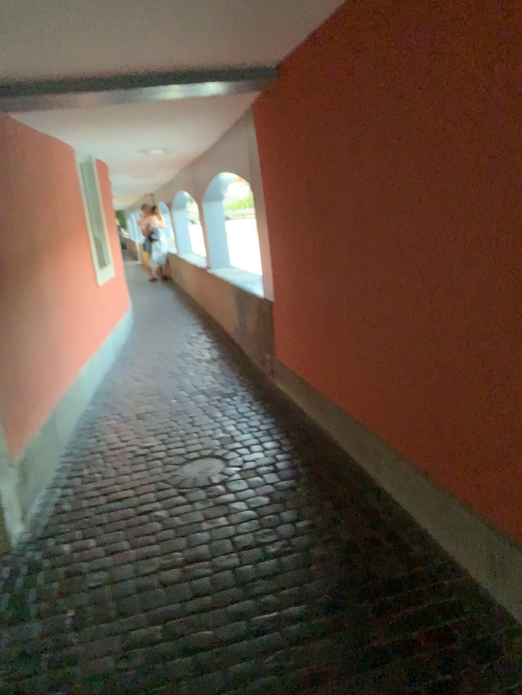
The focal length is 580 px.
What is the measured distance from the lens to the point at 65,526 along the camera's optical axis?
2631 millimetres

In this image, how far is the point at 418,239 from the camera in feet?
6.78

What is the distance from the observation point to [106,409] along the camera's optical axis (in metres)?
4.12

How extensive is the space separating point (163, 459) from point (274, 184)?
1.79 meters

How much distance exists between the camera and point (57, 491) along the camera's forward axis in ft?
9.84

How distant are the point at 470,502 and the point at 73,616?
4.73 feet

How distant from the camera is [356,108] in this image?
237 cm

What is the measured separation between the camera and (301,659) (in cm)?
176

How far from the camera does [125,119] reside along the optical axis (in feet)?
13.1

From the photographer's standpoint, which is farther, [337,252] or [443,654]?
[337,252]

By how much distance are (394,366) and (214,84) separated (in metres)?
1.84

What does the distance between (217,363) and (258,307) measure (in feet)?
2.44

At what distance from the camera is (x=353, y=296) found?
2715 mm

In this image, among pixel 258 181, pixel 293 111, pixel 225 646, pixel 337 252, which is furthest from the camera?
pixel 258 181

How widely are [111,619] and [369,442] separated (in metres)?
1.38

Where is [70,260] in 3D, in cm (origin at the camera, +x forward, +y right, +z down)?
(458, -149, -62)

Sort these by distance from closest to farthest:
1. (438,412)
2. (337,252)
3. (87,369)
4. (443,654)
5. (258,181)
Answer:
(443,654), (438,412), (337,252), (258,181), (87,369)

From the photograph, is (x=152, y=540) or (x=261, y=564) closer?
(x=261, y=564)

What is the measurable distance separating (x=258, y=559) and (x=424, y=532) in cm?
66

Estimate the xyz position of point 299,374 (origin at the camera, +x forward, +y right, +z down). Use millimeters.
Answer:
(3754, 253, 225)

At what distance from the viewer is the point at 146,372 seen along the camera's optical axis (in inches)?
194

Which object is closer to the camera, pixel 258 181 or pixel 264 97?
pixel 264 97

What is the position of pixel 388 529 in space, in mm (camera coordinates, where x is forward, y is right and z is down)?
(2361, 523, 770)
